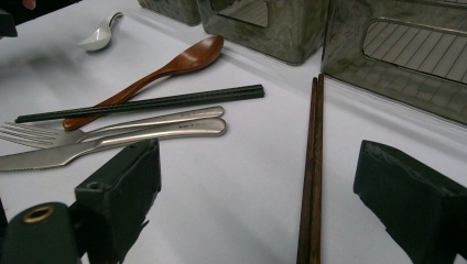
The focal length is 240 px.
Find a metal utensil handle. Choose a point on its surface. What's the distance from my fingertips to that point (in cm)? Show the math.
Where the fingertips would meet: at (252, 145), depth ≈ 11.2 cm
Metal utensil handle: at (206, 127), depth ≈ 19.8 cm
Forward = object depth - fingertip depth = 19.8 - 11.2 = 8.6 cm
Right of the fingertips ≈ -3.1 cm
Down from the fingertips ≈ -1.0 cm
Distance = sqrt(forward^2 + right^2 + down^2) = sqrt(8.6^2 + (-3.1)^2 + (-1.0)^2) = 9.2 cm
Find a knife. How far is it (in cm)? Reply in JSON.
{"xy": [54, 156], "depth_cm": 20.4}
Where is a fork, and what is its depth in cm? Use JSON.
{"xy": [41, 138], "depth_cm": 22.1}
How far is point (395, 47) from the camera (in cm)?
23.4
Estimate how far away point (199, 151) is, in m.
0.189
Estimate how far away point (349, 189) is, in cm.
15.0
